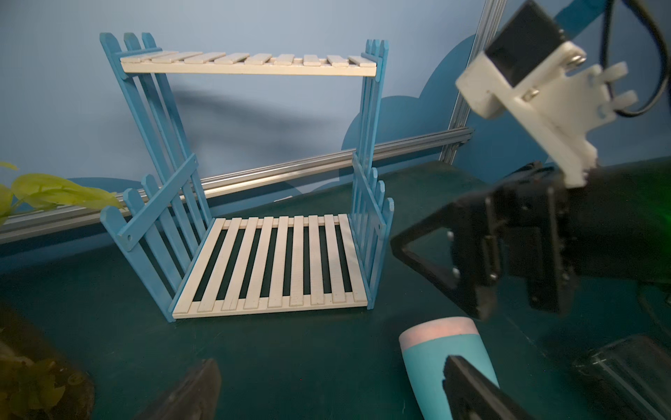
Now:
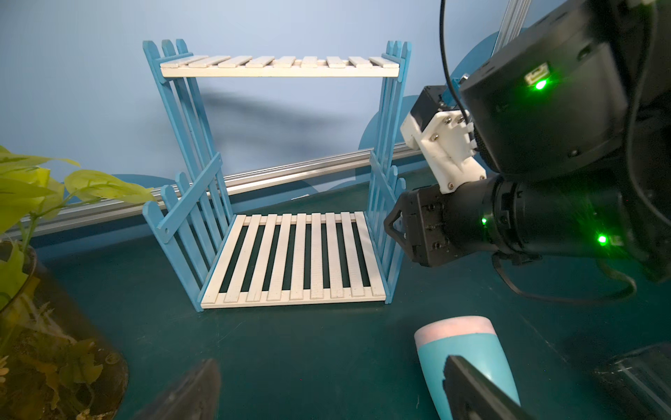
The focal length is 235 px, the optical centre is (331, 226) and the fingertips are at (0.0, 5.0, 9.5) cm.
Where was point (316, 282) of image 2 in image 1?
[296, 288]
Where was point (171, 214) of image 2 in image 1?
[135, 220]
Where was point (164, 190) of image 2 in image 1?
[127, 195]
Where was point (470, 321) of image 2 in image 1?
[454, 323]
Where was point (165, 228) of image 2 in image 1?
[127, 235]
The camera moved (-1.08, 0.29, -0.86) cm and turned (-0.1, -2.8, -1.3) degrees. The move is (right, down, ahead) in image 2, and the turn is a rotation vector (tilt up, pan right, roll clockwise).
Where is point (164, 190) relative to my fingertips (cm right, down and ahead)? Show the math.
Same point in image 1: (127, 195)
Lens distortion: small
Corrected for the turn = (127, 195) rotated by (0.1, 2.8, 1.3) degrees = (147, 192)
Parallax in x = 147 − 164 = -17 px
Pixels from centre = 147 − 331 = -184 px
Depth = (focal length × move right − pixels from centre × move ahead) ÷ parallax = (235 × (-1.08) − (-184) × (-0.86)) ÷ (-17) = (-253.8 − 158.24) ÷ (-17) = -412.04 ÷ (-17) = 24.2 cm
Right of the camera ≈ -17.2 cm
Down from the camera ≈ -3.5 cm
Offset = (right, down, depth) − fingertips = (-17.2, -3.5, 24.2) − (0.0, 5.0, 9.5) = (-17.2, -8.5, 14.7) cm
Would the fingertips close on that exact spot? no
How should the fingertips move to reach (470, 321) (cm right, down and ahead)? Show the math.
Same point in image 1: (454, 323)
Lens distortion: small
Corrected for the turn = (454, 323) rotated by (0.1, 2.8, 1.3) degrees = (467, 328)
Parallax in y = 328 − 321 = 7 px, too small to triangulate
Estimated depth ≈ 24.5 cm
Right of the camera ≈ 14.6 cm
Down from the camera ≈ 9.2 cm
Offset = (right, down, depth) − fingertips = (14.6, 9.2, 24.5) − (0.0, 5.0, 9.5) = (14.6, 4.2, 15.0) cm
Would the fingertips close on that exact spot? no
